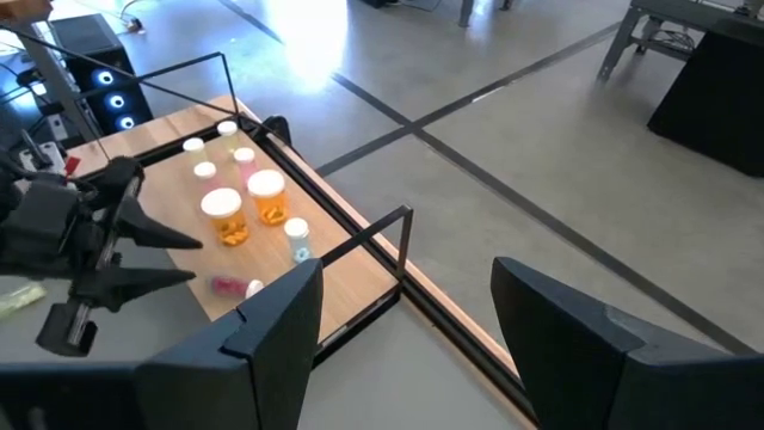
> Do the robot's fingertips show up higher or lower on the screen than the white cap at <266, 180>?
Lower
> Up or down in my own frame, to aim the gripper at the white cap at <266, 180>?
Down
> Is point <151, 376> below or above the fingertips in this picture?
Below
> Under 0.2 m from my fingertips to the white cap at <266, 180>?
No
